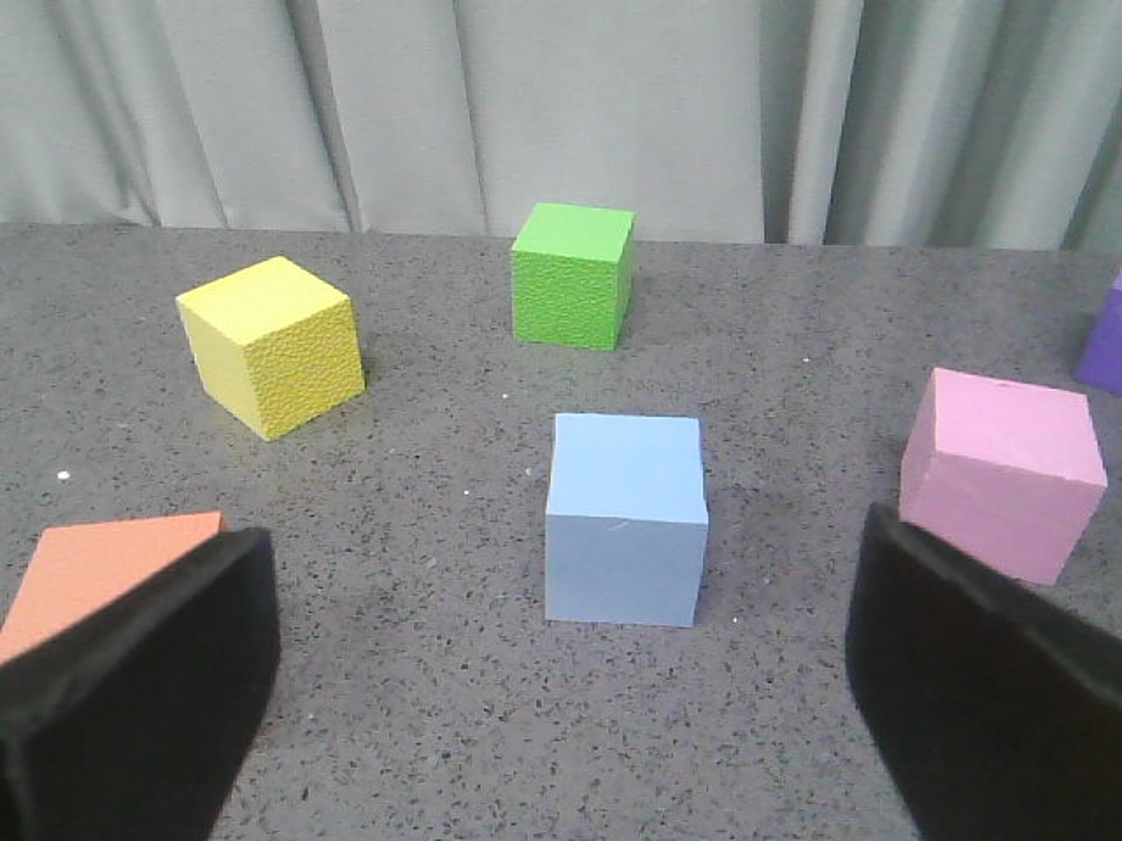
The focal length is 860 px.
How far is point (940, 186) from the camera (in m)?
0.607
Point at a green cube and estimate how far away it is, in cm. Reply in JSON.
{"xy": [570, 254], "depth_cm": 46.6}
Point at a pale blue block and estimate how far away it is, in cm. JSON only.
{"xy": [624, 508], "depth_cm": 31.4}
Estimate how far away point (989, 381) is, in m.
0.379
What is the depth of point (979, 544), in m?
0.363
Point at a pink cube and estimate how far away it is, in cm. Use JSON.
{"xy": [1003, 477], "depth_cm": 33.9}
